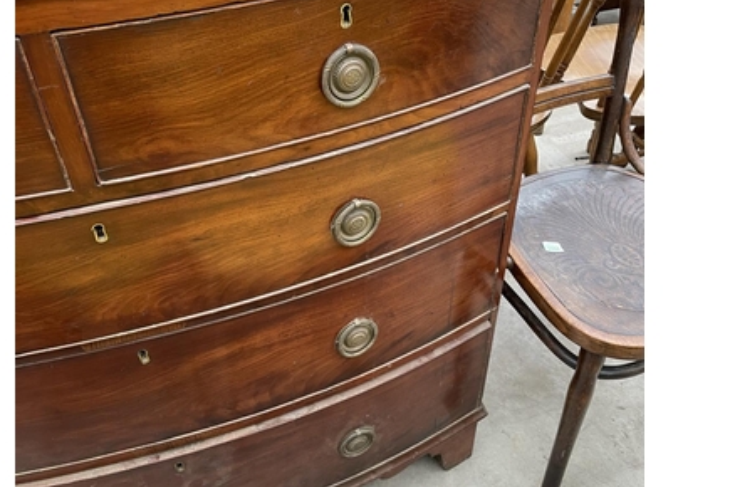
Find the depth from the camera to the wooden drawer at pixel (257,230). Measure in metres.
Roughly 1.26 meters.
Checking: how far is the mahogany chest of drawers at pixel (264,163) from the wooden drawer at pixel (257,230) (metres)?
Just about 0.11 meters.
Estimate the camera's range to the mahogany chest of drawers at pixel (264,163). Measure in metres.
Approximately 1.21 meters.
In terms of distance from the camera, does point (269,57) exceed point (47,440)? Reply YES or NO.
NO
